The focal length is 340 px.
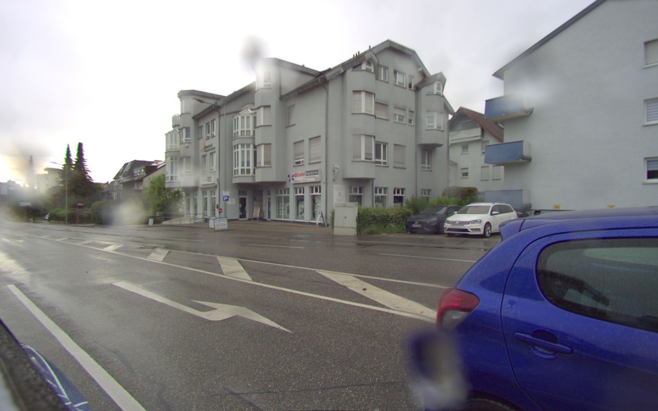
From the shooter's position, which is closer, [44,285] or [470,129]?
[44,285]

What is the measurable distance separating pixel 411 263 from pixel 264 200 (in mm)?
21777

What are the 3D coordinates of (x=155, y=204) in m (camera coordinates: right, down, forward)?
(-19.86, -0.02, 40.39)

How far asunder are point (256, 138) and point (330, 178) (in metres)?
7.83

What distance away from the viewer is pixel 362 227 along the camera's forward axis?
1678 centimetres

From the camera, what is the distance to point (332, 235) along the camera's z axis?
58.0 ft

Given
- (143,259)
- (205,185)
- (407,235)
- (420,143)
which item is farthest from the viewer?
(205,185)

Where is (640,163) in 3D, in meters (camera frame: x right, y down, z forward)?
(14.68, -1.82, 15.84)

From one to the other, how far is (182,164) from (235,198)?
27.8ft

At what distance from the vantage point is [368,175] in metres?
22.4

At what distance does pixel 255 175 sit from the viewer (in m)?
27.1

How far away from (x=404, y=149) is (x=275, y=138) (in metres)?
9.97

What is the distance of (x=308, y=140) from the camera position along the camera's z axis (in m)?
23.8

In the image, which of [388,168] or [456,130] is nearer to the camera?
[388,168]

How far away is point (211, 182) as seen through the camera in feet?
97.1

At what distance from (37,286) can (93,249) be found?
295 inches

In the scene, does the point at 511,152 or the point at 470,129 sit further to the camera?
the point at 470,129

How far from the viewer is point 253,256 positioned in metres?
10.5

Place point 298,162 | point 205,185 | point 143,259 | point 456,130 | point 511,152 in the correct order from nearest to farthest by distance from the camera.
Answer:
1. point 143,259
2. point 511,152
3. point 298,162
4. point 205,185
5. point 456,130

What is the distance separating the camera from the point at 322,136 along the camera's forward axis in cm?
2250

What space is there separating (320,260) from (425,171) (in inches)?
825

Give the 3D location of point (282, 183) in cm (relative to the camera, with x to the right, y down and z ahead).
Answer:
(-322, -158, 2662)

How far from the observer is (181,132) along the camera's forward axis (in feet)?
110
